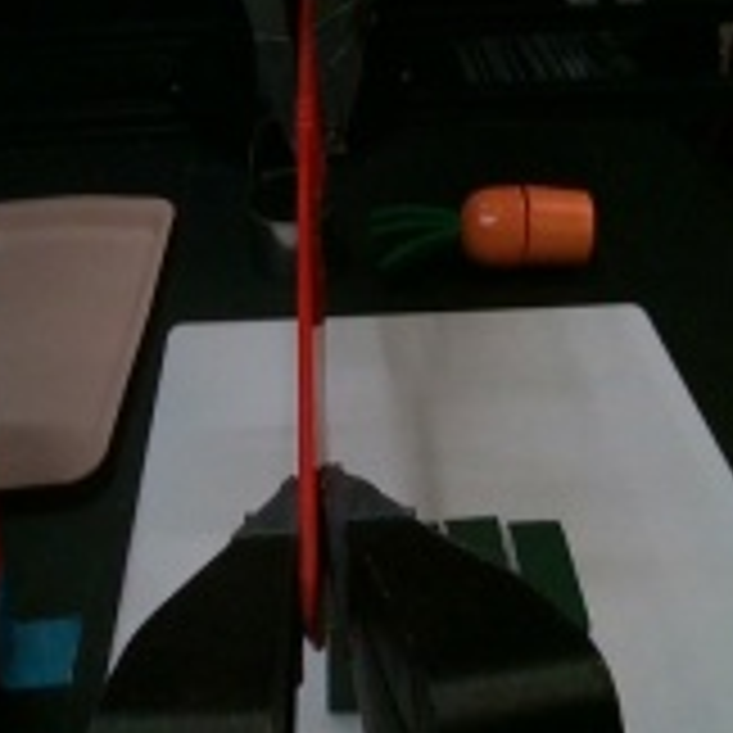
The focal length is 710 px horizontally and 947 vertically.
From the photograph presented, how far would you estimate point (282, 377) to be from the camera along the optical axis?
0.379m

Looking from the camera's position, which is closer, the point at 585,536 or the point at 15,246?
the point at 585,536

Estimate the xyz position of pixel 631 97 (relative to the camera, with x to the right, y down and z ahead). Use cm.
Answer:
(21.1, -16.2, 59.1)

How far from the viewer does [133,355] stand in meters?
0.376

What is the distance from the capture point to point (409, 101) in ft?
1.905

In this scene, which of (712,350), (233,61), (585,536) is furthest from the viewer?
(233,61)

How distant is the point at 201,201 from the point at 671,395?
1.034ft

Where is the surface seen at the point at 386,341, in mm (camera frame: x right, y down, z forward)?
(11, -10, 402)

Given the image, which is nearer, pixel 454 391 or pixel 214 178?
pixel 454 391

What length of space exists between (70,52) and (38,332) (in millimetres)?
328

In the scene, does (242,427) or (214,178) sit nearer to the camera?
(242,427)

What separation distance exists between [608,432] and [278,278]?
0.651ft

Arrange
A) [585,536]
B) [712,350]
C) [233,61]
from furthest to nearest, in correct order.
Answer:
[233,61] > [712,350] > [585,536]

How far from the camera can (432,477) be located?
33.6cm

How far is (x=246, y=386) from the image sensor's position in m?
0.373

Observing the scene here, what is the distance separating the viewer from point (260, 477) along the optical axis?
1.087 ft

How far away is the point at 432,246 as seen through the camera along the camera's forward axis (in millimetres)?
435

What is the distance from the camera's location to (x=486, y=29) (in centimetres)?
68.5

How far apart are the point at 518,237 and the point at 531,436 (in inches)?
4.34

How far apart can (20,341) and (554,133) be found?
1.371 feet

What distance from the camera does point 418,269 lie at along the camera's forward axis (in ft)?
1.481

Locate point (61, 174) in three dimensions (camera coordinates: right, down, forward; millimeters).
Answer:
(-231, -110, 519)

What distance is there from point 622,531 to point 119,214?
1.112 feet
